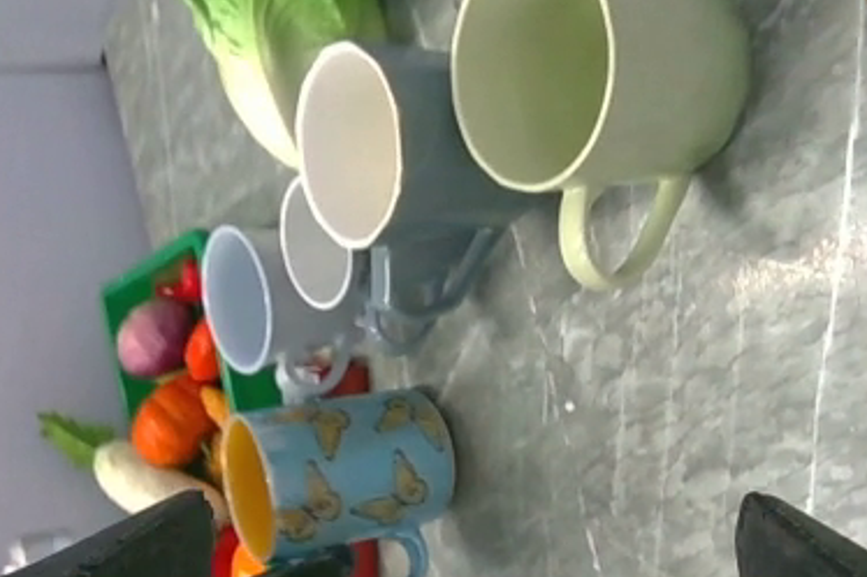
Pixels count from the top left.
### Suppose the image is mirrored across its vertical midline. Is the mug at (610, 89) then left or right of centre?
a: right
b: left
b

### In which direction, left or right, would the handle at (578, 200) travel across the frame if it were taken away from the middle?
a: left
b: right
b

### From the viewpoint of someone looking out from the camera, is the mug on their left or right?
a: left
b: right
b

